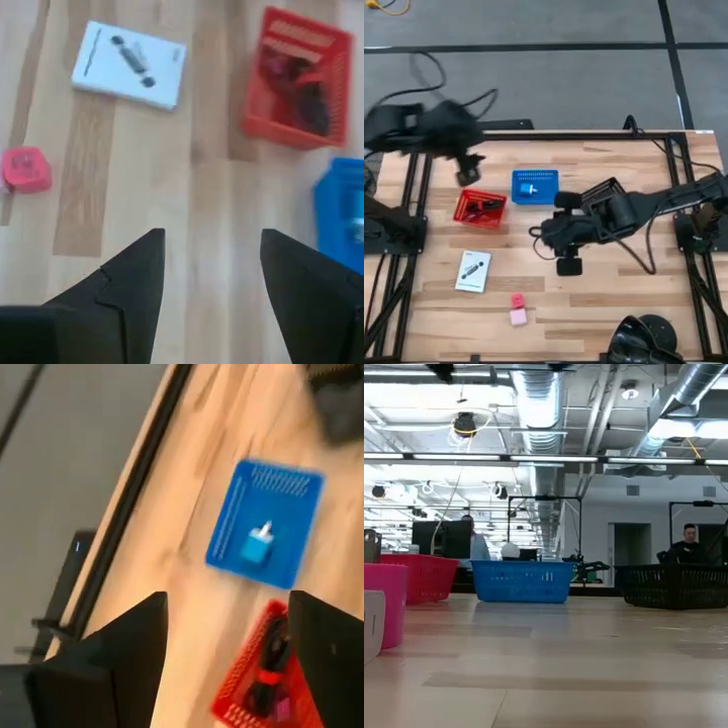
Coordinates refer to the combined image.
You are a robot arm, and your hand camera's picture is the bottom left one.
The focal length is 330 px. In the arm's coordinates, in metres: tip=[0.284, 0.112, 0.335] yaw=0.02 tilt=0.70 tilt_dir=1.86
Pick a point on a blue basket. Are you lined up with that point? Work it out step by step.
Blue basket: pixel (265, 522)
Going straight down, the gripper lands at: (266, 643)
Gap right in the picture ≈ 0.007 m
Gap up in the picture ≈ 0.169 m
Picture right, in the arm's axes = (cos(yaw), sin(yaw)) = (cos(0.02), sin(0.02)) = (1.000, 0.020)
Picture up, in the arm's axes = (-sin(yaw), cos(yaw)) = (-0.020, 1.000)
Move = gap right * picture right + gap up * picture up = 0.007 * (1.000, 0.020) + 0.169 * (-0.020, 1.000) = (0.004, 0.169) m
New position = tip + move = (0.284, 0.112) + (0.004, 0.169) = (0.288, 0.281) m
Distance to move = sqrt(0.004^2 + 0.169^2) = 0.169 m
Lined up (within 0.02 m)? 0.169 >= 0.02, so no
